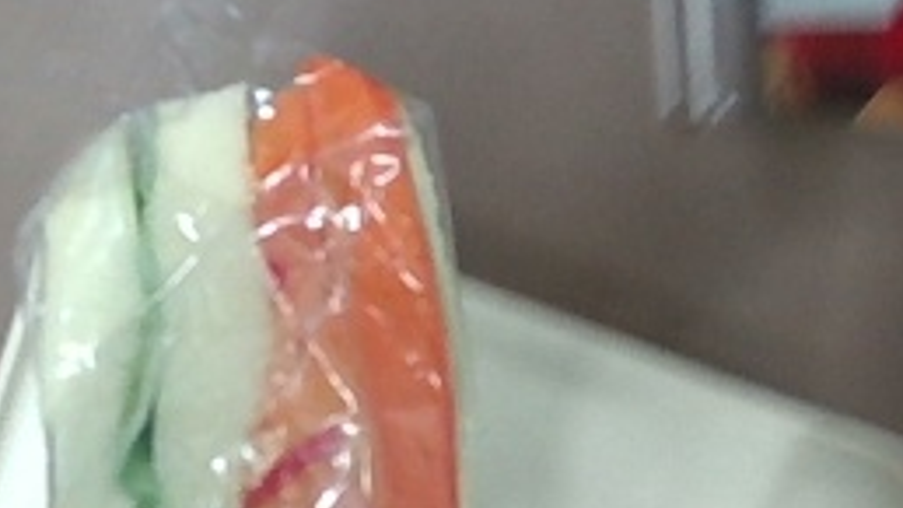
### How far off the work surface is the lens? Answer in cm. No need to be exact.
Around 36 cm

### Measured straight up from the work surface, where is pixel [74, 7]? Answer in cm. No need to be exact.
Around 0 cm

